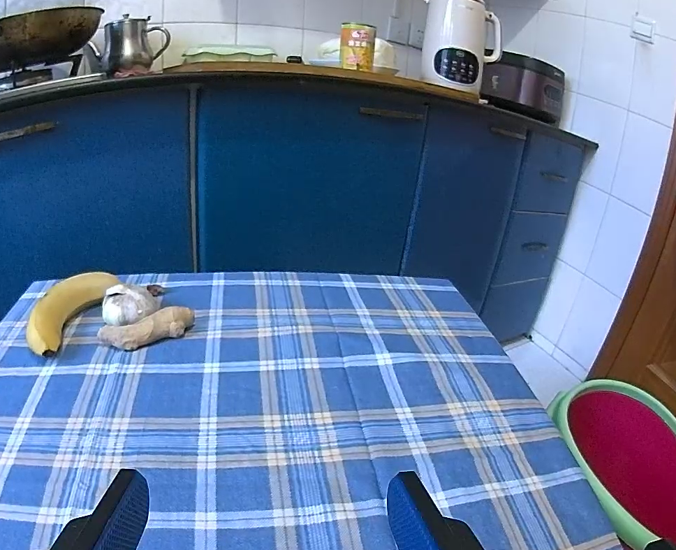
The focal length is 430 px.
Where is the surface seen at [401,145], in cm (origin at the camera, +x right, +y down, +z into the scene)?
(13.2, -26.3, 83.6)

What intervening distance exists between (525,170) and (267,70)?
77.5 cm

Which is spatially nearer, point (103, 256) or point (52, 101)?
point (52, 101)

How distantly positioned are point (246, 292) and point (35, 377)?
0.243m

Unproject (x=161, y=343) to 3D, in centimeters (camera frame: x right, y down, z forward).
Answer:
(-16.3, 6.0, 37.1)

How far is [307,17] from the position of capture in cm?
111.0

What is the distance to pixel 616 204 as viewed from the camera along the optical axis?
119.5 cm

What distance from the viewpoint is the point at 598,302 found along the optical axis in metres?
1.300

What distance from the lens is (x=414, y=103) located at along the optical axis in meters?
0.806

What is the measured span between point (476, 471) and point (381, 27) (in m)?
1.351

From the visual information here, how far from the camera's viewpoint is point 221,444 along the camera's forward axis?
0.905 ft

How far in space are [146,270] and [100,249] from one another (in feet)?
0.288

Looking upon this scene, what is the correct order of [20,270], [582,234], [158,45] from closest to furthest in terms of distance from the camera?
[20,270] < [158,45] < [582,234]

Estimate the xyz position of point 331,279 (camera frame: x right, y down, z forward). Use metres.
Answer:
(-0.008, 0.006, 0.529)

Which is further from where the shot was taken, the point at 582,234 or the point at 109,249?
the point at 582,234

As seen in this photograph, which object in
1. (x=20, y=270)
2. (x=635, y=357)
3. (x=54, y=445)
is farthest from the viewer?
(x=635, y=357)

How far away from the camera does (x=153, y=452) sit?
0.257m

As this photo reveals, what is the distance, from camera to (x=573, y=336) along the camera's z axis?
1.393 m

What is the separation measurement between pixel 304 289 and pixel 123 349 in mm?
216

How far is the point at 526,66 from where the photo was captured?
1159mm

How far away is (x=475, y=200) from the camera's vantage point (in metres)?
1.027

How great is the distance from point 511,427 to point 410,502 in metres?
0.278
